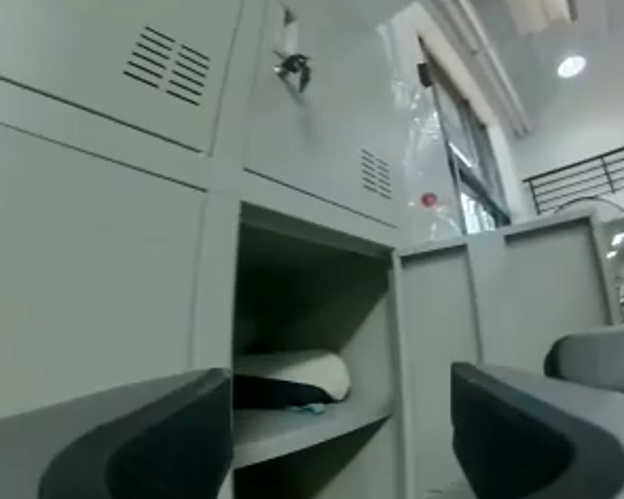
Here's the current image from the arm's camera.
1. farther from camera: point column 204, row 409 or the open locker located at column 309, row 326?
the open locker located at column 309, row 326
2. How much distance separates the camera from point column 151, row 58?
22.3cm
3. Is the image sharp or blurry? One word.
Blurry
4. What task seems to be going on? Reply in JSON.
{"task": "reaching toward an open locker, perhaps to take out or put away an item"}
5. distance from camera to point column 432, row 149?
82.9cm
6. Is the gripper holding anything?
No, its jaws are empty.
